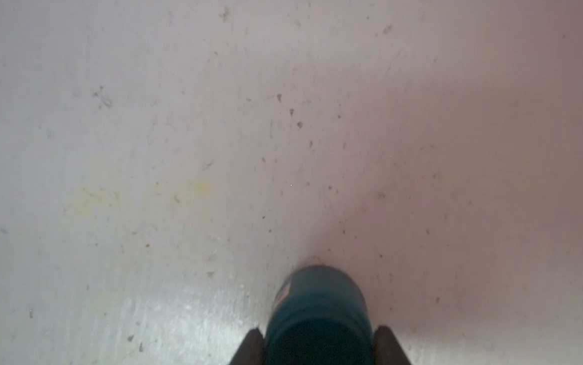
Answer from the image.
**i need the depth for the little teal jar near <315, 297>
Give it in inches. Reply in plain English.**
The depth of the little teal jar near <315, 297> is 3.8 in.

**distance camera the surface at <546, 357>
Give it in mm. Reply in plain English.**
The distance from the camera to the surface at <546, 357> is 115 mm.

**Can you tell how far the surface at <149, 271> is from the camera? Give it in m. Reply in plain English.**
The surface at <149, 271> appears at a camera distance of 0.128 m.

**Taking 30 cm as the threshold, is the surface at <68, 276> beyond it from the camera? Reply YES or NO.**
NO

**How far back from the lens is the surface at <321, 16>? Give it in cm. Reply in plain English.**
Measured from the camera, the surface at <321, 16> is 11.0 cm away.

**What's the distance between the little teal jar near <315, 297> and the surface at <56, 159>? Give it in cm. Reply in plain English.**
Going straight from the little teal jar near <315, 297> to the surface at <56, 159> covers 10.2 cm.

